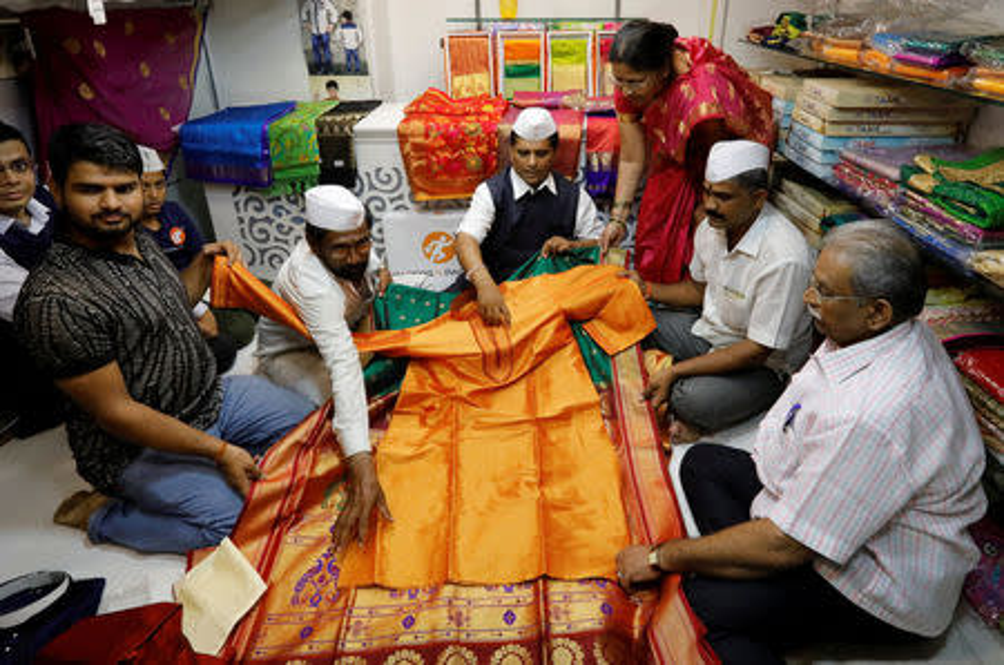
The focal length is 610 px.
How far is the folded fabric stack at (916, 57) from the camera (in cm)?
176.0
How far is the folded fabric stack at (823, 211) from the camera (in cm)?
235.5
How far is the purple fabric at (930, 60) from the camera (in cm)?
168.7
